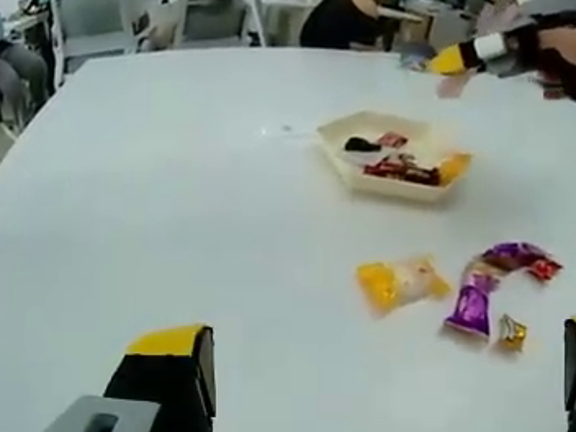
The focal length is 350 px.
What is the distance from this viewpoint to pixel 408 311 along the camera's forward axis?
268mm

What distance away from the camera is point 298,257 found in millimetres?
319

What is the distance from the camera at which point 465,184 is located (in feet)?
1.391

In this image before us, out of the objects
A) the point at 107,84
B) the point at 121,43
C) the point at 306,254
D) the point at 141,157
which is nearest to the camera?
the point at 306,254

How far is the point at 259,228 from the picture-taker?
34.9 centimetres

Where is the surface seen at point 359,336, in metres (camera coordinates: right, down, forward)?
(0.050, 0.094, 0.253)

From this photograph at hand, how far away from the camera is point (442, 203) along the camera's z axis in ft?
1.276

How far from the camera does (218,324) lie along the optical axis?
25.9 cm

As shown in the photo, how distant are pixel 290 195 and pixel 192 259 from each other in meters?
0.139

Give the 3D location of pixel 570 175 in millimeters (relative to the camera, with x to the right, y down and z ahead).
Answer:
(483, -56, 453)

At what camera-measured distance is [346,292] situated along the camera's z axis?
11.34 inches

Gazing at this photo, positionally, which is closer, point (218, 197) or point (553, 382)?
point (553, 382)

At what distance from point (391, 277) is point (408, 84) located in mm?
661

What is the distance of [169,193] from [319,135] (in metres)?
0.208

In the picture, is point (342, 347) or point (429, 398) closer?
point (429, 398)

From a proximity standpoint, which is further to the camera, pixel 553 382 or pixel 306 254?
pixel 306 254

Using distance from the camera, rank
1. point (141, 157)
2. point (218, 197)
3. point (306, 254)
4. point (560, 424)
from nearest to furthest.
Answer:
point (560, 424), point (306, 254), point (218, 197), point (141, 157)

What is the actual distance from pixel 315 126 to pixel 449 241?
0.296 m

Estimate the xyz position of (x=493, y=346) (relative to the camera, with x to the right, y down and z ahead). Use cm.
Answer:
(15.7, 11.3, 23.3)

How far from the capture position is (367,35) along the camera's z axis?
1.040 metres

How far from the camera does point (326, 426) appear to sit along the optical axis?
0.197 metres

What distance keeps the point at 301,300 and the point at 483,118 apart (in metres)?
0.603

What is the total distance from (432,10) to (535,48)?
4821 millimetres
